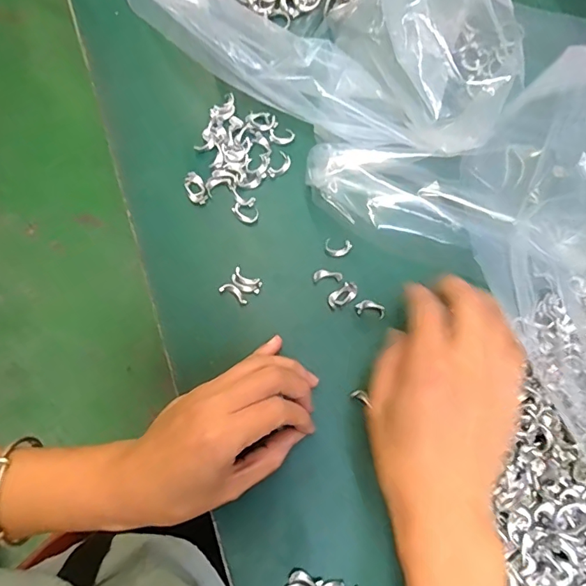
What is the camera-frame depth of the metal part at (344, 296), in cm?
32.1
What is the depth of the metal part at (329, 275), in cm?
32.2
